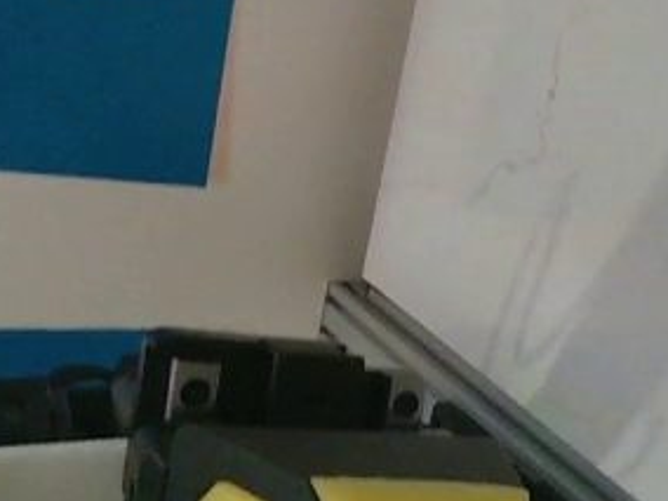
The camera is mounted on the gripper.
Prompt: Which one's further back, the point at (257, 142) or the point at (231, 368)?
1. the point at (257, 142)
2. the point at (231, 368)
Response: 1. the point at (257, 142)

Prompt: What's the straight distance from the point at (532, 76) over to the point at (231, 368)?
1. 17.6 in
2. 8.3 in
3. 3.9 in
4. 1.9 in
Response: 1. 17.6 in

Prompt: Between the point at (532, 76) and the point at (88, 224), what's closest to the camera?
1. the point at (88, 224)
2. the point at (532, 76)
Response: 2. the point at (532, 76)

